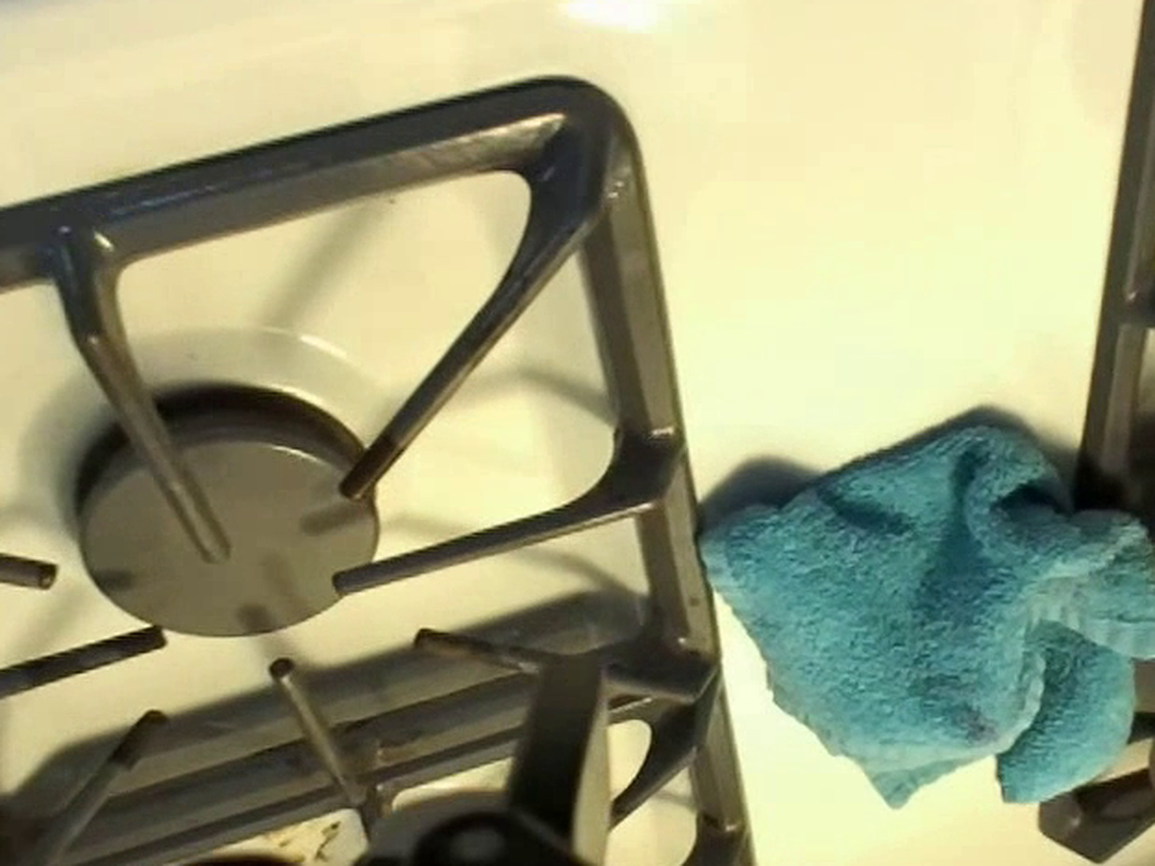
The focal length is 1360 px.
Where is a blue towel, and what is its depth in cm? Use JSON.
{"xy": [920, 598], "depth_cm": 46.5}
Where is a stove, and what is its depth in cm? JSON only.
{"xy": [863, 169], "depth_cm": 36.2}
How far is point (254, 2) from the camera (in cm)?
28.3
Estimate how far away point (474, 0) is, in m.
0.296
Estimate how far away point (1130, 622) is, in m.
0.474
